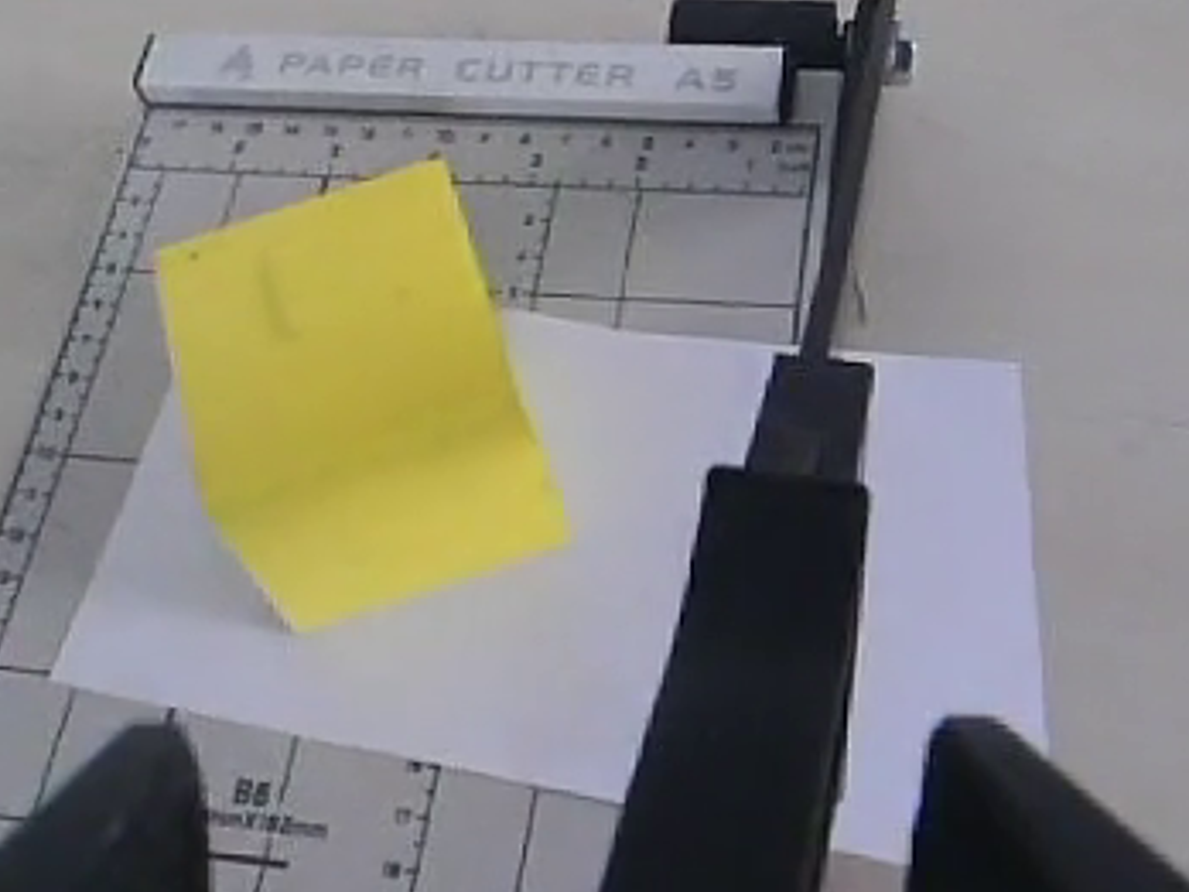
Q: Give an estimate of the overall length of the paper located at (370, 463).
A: around 82 millimetres
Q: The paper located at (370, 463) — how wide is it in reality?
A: Something like 58 millimetres.
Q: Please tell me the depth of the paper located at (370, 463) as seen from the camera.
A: It's about 297 millimetres away.
